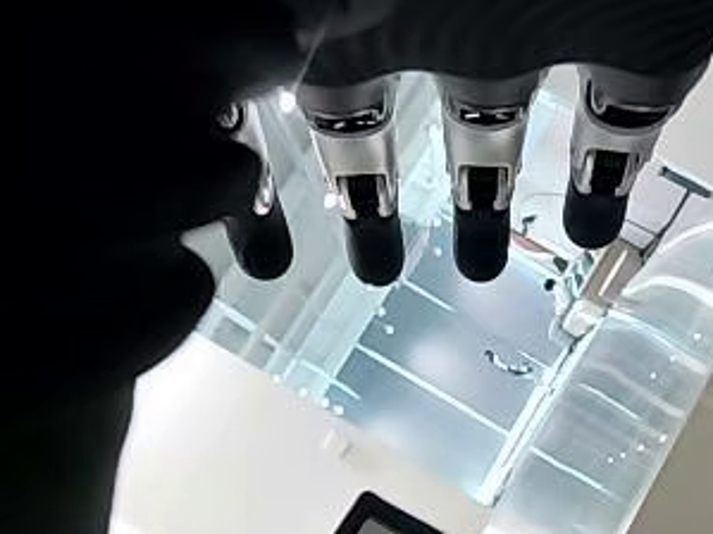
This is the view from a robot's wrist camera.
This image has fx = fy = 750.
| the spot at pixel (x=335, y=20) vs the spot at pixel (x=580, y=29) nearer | The spot at pixel (x=335, y=20). |
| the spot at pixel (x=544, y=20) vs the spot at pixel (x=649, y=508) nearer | The spot at pixel (x=544, y=20). |
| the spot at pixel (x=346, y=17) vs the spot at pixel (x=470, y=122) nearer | The spot at pixel (x=346, y=17). |
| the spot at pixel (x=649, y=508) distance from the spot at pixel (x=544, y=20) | 28.2 centimetres. |
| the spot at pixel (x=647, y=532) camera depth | 30.8 centimetres. |
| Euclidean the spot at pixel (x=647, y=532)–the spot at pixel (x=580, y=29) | 28.2 centimetres. |
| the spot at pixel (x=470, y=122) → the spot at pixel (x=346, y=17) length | 8.1 centimetres. |
